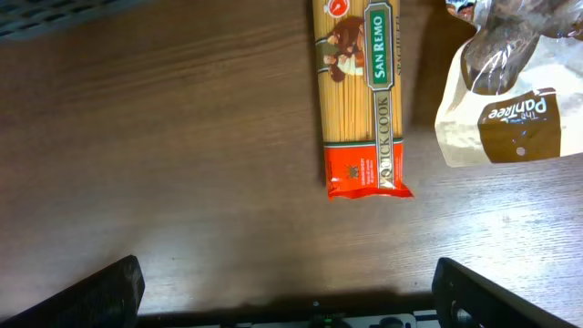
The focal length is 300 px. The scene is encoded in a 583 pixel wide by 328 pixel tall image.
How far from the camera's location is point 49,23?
0.35 metres

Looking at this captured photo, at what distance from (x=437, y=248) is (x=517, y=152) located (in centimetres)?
13.2

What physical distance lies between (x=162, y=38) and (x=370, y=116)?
0.26m

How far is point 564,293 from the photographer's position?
1.060 feet

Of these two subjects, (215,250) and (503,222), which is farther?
(215,250)

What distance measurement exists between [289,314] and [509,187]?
0.30 meters

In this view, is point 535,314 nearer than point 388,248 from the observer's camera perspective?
Yes

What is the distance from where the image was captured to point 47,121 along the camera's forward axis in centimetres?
40.5

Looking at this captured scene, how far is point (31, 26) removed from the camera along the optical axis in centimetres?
34.2

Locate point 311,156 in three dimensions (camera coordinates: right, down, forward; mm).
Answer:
(27, -8, 347)

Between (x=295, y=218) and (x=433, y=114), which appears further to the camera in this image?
(x=295, y=218)

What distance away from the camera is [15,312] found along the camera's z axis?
485 mm

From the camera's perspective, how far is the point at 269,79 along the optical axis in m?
0.34

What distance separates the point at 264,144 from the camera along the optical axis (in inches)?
13.94

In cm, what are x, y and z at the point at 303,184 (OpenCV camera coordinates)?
(1.8, 2.5, 35.4)

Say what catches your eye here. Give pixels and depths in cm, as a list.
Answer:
- white Panlee bag (506, 109): 27.7 cm

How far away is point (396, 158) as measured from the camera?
0.986 ft

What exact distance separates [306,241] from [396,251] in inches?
4.24
